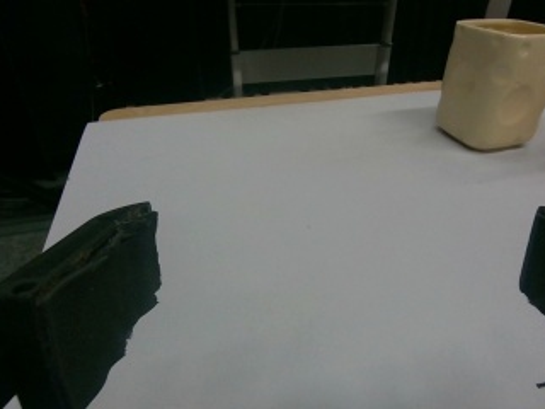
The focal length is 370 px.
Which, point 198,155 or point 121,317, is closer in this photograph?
point 121,317

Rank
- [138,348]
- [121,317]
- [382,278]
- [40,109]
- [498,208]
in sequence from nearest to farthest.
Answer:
[121,317] → [138,348] → [382,278] → [498,208] → [40,109]

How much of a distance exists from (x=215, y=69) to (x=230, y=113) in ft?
4.468

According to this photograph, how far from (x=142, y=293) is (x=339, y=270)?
162 millimetres

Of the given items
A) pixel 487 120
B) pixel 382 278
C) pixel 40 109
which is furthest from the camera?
pixel 40 109

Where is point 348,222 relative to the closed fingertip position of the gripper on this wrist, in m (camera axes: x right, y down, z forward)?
(0.036, 0.006, 0.156)

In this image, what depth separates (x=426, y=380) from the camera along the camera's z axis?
167 mm

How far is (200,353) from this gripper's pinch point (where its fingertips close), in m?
0.113

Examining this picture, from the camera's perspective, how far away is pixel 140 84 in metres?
1.696

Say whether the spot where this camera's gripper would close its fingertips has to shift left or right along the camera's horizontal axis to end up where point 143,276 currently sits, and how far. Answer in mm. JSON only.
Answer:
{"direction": "left", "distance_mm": 48}

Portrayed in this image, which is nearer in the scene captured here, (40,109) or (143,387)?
(143,387)

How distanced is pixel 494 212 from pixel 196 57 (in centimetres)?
155.5

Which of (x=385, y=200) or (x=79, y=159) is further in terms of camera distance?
(x=79, y=159)

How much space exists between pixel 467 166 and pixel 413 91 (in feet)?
0.937

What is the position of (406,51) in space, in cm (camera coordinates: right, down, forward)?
(68.9, -78.5, 183.9)

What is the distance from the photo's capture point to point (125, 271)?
76mm

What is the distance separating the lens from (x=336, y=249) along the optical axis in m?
0.243

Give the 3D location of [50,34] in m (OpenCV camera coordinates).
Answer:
(-0.619, -0.476, 1.082)

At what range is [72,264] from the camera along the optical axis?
66mm

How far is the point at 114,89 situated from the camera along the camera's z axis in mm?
1707

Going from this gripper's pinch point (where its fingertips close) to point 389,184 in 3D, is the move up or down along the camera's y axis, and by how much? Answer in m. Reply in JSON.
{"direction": "up", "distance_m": 0.023}

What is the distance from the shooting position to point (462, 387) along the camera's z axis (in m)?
0.164

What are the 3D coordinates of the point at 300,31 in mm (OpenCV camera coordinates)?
(137, -823, 1744)

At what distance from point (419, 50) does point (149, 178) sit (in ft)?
6.274

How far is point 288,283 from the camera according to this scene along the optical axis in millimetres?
220

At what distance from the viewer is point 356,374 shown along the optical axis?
0.172 metres

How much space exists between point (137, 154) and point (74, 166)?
0.053 meters
